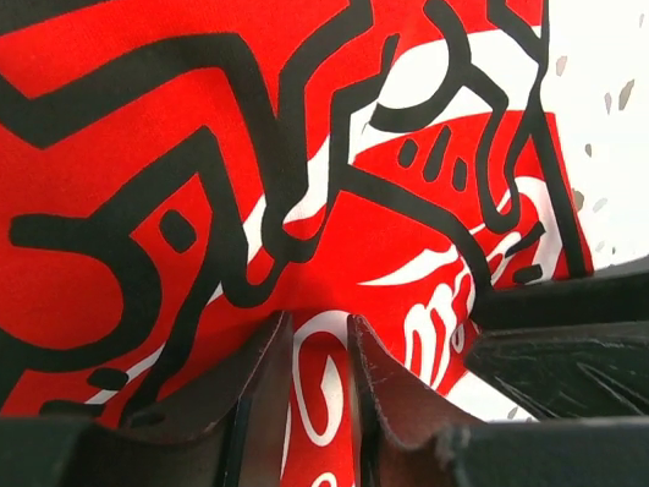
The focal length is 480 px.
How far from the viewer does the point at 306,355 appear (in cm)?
14.0

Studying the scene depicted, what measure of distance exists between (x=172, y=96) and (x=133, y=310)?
4.6 centimetres

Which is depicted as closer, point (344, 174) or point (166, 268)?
point (166, 268)

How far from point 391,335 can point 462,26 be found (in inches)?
3.99

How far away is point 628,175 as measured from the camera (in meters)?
0.286

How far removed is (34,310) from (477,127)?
139mm

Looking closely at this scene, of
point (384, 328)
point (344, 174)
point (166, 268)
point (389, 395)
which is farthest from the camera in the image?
point (384, 328)

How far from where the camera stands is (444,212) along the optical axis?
163 mm

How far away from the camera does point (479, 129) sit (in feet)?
0.536

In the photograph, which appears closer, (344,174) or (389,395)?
(389,395)

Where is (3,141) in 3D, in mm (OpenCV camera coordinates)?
(-54, -17, 82)

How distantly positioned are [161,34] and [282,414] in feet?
0.330

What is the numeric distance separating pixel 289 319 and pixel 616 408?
0.360 feet

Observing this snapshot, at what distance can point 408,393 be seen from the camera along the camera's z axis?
8.5 centimetres

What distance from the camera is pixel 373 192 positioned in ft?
0.466

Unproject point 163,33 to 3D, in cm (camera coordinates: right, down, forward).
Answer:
(-3.1, -4.0, 9.3)

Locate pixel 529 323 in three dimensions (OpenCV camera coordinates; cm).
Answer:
(8.5, 3.3, 19.4)

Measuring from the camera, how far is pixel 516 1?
152 mm

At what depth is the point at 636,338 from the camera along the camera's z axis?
141mm

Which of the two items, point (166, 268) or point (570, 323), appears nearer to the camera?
point (166, 268)

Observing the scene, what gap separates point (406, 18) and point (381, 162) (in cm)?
4.0

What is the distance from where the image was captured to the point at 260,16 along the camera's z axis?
0.104 m

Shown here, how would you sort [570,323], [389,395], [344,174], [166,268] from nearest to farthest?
1. [389,395]
2. [166,268]
3. [344,174]
4. [570,323]
